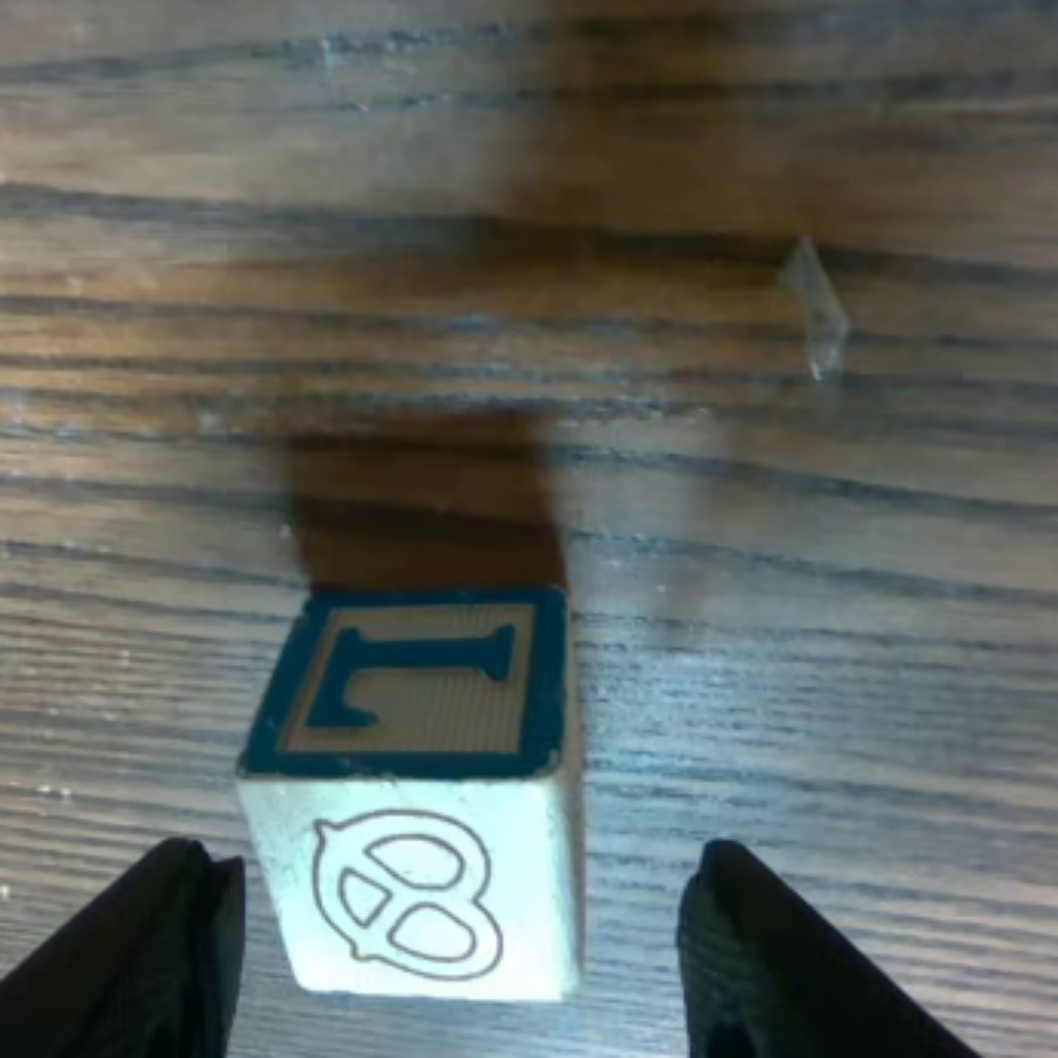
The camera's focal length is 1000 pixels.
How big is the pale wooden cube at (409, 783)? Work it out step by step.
Real size ≈ 4.1 cm
Edge pixels: (409, 593), (409, 995)
Size in pixels = 995 − 593 = 402 px
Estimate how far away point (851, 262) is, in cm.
8.7
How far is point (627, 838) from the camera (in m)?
0.13
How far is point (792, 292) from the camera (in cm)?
8.9
